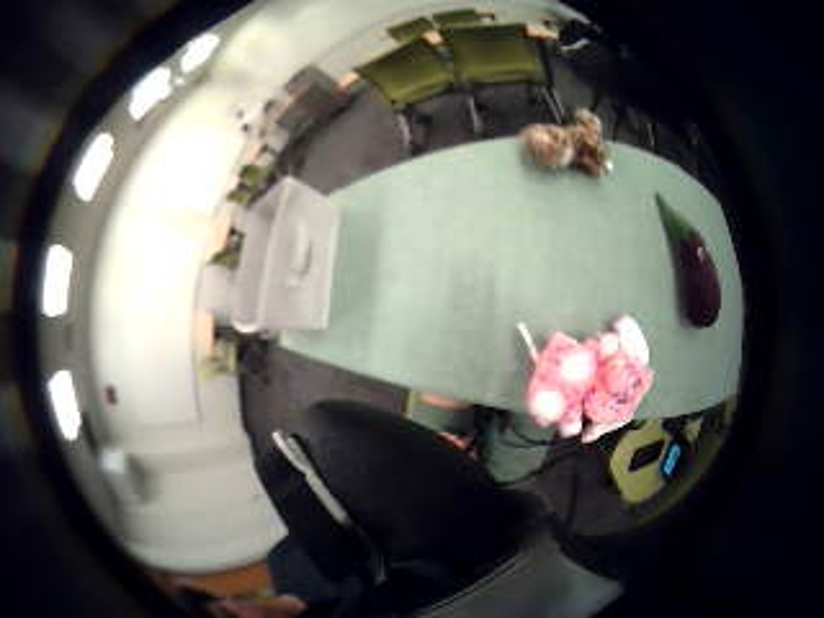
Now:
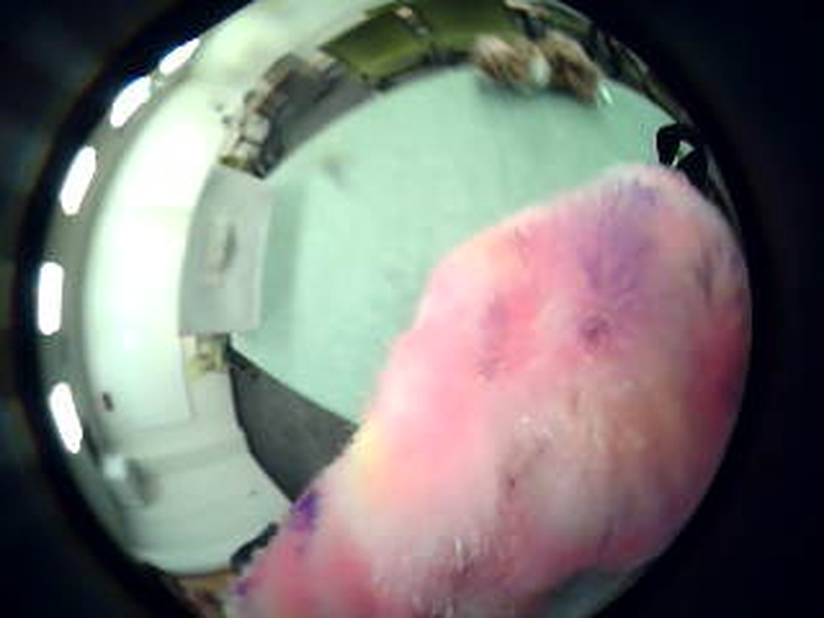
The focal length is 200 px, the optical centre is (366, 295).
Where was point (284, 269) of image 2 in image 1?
[357, 277]
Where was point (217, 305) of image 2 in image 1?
[298, 304]
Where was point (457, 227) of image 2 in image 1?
[499, 259]
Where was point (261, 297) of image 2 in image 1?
[330, 300]
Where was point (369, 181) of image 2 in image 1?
[436, 219]
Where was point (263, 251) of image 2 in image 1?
[332, 261]
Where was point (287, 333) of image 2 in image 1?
[361, 329]
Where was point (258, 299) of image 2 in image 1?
[327, 302]
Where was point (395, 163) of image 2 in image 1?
[456, 209]
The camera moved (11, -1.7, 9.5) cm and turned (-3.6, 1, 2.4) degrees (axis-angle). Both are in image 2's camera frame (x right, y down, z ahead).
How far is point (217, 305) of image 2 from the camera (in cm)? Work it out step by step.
Match in image 1: (298, 304)
Lens distortion: too large to triangulate
Depth ≈ 29.4 cm
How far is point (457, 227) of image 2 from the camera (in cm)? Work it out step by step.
Match in image 1: (499, 259)
Lens distortion: too large to triangulate
Depth ≈ 16.6 cm
